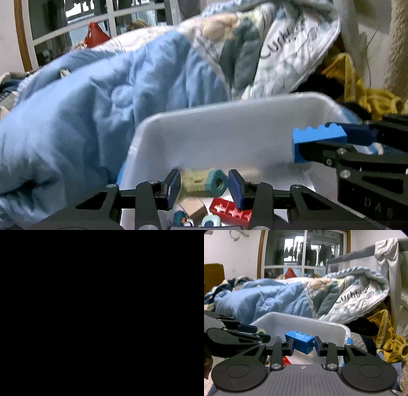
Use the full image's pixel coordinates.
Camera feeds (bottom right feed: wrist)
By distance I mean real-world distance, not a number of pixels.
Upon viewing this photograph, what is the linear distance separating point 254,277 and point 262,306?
2215 millimetres

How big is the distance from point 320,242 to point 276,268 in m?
1.388

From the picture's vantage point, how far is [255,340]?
0.440 feet

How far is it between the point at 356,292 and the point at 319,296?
5.83 inches

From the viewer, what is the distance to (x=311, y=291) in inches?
14.14

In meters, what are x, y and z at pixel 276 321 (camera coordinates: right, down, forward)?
(-0.096, 0.021, 0.323)

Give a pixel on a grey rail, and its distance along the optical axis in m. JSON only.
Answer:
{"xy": [350, 257], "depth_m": 0.610}

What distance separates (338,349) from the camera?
0.085m

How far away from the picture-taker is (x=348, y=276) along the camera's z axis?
35.1cm

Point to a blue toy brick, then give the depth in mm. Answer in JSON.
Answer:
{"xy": [300, 342], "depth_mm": 122}

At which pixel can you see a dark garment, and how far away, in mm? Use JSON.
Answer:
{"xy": [362, 327], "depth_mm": 287}

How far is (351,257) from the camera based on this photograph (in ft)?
1.992

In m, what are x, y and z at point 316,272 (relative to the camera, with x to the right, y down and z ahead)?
(0.309, -1.172, 2.398)

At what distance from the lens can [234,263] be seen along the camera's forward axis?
5.165ft

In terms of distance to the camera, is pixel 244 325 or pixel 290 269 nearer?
pixel 244 325

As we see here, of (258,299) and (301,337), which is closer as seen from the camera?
(301,337)

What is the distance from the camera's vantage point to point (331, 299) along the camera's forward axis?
13.75 inches

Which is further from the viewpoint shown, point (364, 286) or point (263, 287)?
point (263, 287)

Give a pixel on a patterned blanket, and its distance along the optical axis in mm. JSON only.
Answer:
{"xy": [350, 296], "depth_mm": 321}

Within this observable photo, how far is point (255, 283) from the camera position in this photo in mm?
443

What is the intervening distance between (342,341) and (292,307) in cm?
22.2
